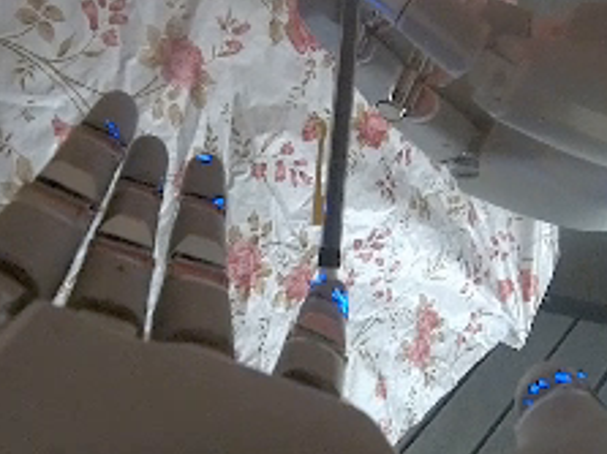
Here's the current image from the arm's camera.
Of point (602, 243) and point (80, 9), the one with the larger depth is point (602, 243).
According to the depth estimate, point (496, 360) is 94 in from the camera.
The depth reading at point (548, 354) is 92 in.
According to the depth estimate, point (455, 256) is 42 in from the camera.
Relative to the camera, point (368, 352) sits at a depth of 38 in.
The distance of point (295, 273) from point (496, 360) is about 70 in.
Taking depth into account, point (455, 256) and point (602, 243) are 57 in apart.
